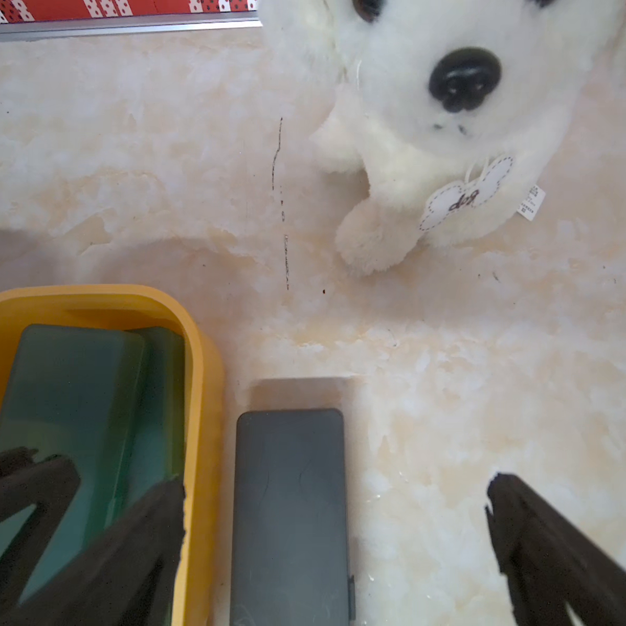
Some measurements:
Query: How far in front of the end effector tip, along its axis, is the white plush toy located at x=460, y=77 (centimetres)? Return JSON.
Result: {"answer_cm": 5.9}
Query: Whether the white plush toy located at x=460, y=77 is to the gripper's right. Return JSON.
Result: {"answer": true}
